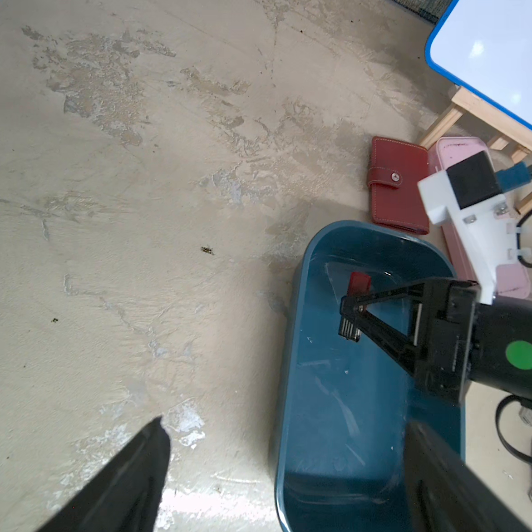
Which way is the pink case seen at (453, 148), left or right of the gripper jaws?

right

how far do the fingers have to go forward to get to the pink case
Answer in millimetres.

339

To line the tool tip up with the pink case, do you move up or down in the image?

up

